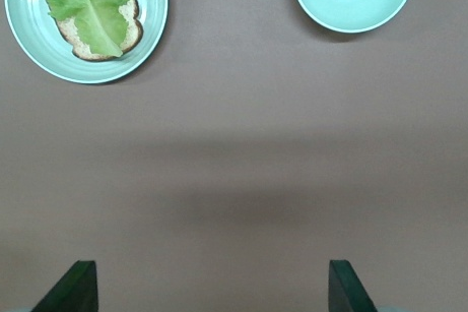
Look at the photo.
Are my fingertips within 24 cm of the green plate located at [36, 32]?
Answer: no
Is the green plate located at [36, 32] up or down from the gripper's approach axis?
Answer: up
